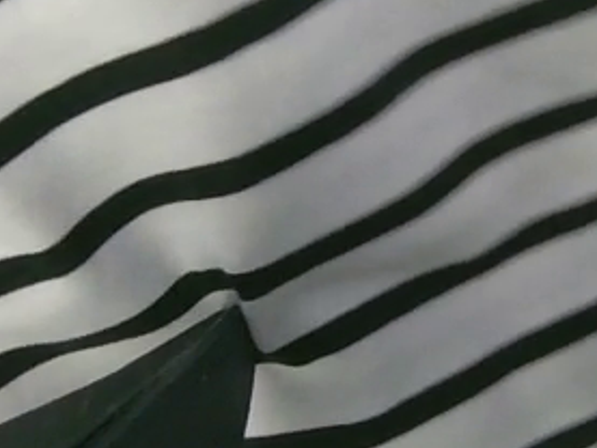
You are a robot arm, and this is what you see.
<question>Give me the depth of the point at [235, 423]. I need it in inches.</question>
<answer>5.5 inches.</answer>
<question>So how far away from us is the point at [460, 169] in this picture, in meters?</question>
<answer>0.149 meters.</answer>
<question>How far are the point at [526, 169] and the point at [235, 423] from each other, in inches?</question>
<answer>2.6 inches.</answer>
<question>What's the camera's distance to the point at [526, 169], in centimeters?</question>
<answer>14.8 centimeters.</answer>
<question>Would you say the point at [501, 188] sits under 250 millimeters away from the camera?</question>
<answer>Yes.</answer>
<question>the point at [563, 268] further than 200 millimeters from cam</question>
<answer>No.</answer>
